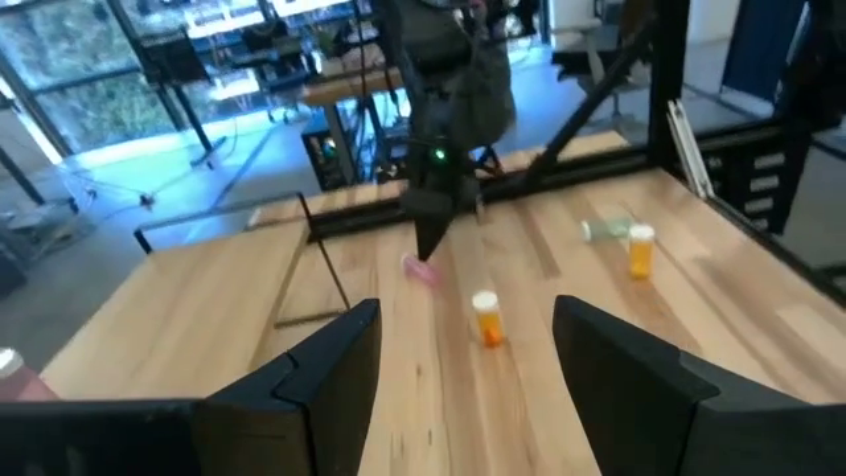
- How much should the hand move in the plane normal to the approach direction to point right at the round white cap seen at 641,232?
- Right 23.3 centimeters, down 10.0 centimeters.
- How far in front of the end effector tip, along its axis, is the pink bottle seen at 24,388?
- 13.1 centimeters.
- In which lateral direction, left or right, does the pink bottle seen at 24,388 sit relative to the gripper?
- Left.
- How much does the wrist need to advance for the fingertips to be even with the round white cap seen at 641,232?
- 36.5 centimeters.
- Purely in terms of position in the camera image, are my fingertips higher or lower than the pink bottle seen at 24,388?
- Higher.
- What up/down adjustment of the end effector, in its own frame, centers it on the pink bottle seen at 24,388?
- Down 12.9 centimeters.
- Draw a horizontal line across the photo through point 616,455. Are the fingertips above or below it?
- Above.
